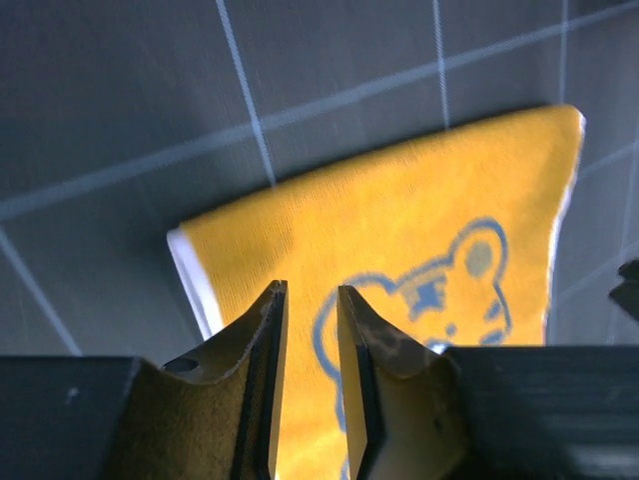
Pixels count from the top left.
- farther one between the surface at (x=48, y=216) and the surface at (x=341, y=22): surface at (x=341, y=22)
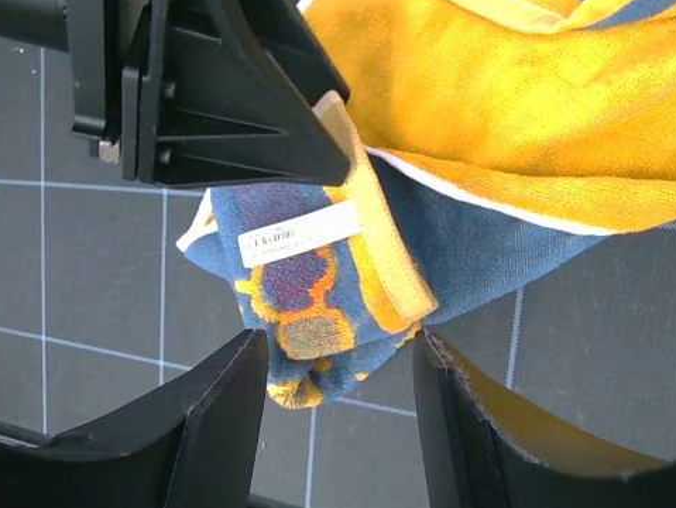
- farther one between the surface at (x=529, y=37) and the surface at (x=387, y=367): surface at (x=387, y=367)
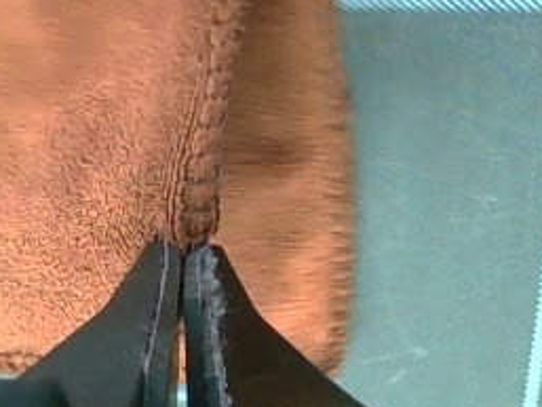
- farther one between the surface at (x=361, y=83) and the surface at (x=15, y=306): surface at (x=15, y=306)
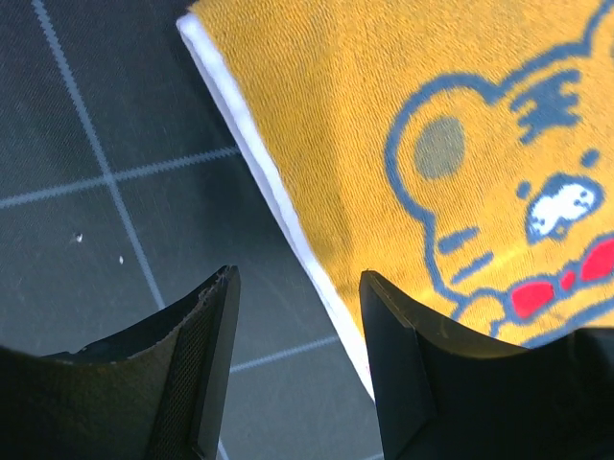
- farther one between the surface at (x=26, y=23) and the surface at (x=573, y=186): surface at (x=573, y=186)
